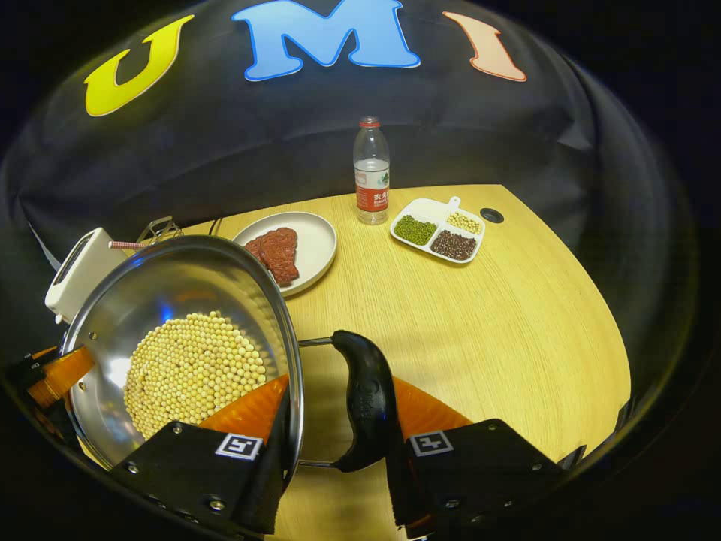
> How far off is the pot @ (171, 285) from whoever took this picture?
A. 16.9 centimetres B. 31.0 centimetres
A
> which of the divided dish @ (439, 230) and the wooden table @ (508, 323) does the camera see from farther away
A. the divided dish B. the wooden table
A
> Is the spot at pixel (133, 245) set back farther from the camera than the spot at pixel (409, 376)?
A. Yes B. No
A
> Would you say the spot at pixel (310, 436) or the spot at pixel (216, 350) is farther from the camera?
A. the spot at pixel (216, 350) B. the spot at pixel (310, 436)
B
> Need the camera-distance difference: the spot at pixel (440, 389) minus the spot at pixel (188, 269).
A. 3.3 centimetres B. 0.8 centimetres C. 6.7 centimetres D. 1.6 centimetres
C
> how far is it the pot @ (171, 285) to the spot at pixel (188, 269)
3.1 centimetres
